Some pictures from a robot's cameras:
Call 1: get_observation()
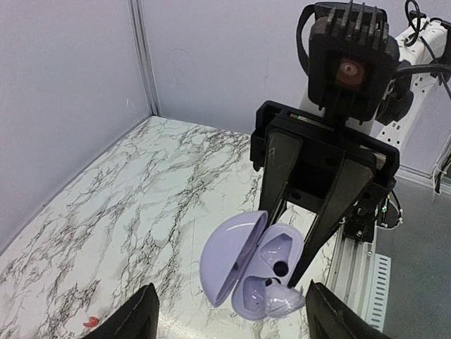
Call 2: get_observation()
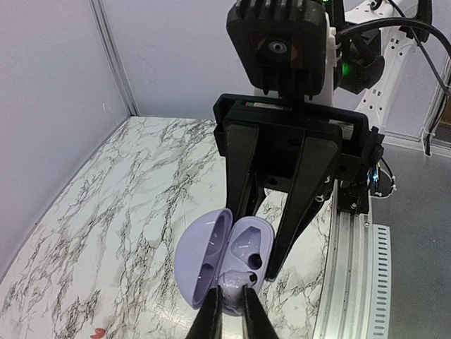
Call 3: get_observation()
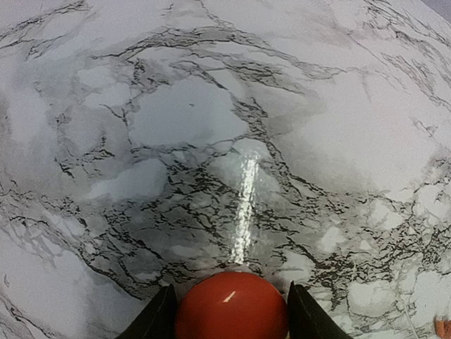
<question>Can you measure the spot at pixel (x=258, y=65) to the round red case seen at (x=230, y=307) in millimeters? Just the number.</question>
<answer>121</answer>
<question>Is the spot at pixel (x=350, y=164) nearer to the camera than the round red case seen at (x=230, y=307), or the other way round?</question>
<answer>round red case seen at (x=230, y=307)</answer>
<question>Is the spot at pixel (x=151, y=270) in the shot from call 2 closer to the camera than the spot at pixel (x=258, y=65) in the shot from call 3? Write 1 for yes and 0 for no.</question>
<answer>0</answer>
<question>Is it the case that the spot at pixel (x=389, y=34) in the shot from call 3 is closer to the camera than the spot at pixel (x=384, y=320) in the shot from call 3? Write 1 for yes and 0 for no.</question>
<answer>0</answer>
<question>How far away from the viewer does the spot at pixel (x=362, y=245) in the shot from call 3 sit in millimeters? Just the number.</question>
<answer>113</answer>
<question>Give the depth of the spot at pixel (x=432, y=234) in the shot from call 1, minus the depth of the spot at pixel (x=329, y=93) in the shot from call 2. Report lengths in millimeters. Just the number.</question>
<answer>281</answer>
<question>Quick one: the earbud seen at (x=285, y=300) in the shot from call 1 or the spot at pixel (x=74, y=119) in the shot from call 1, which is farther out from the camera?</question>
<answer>spot at pixel (x=74, y=119) in the shot from call 1</answer>
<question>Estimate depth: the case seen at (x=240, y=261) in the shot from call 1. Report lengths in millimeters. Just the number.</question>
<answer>96</answer>
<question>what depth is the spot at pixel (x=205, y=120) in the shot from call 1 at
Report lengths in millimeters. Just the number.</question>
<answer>833</answer>
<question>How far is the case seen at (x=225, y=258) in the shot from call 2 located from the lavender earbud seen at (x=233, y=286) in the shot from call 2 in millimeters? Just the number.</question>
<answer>15</answer>
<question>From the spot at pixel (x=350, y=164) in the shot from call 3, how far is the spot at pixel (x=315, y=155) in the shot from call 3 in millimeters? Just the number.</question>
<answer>23</answer>
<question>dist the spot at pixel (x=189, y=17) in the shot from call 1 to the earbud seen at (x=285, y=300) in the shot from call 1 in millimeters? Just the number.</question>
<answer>753</answer>
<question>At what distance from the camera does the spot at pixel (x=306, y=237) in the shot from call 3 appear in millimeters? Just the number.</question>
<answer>110</answer>
